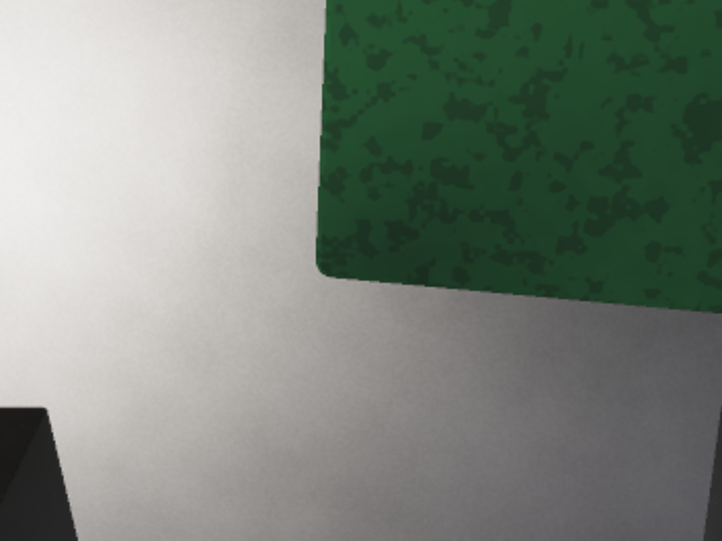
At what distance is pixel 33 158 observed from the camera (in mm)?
228

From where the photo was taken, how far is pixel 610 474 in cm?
23.4

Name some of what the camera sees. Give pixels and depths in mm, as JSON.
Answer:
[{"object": "sponge", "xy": [604, 113], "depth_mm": 173}]

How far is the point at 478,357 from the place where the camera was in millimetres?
229

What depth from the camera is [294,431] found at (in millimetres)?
240

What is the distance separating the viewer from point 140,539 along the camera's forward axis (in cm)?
25.4

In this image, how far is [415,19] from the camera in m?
0.173
